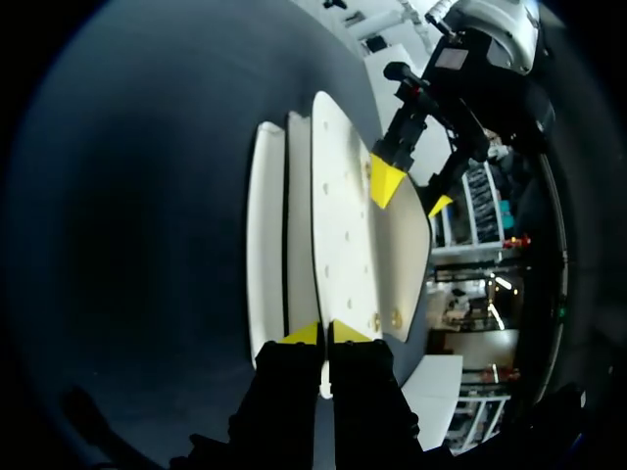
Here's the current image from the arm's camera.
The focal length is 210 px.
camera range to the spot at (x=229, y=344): 12 centimetres
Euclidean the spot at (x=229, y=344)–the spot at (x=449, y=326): 420 centimetres
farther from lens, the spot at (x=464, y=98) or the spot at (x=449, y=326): the spot at (x=449, y=326)
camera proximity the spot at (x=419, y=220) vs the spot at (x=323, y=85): the spot at (x=419, y=220)
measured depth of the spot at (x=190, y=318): 10 centimetres
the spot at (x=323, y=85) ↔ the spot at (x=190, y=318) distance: 32 centimetres
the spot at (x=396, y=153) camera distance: 14 centimetres
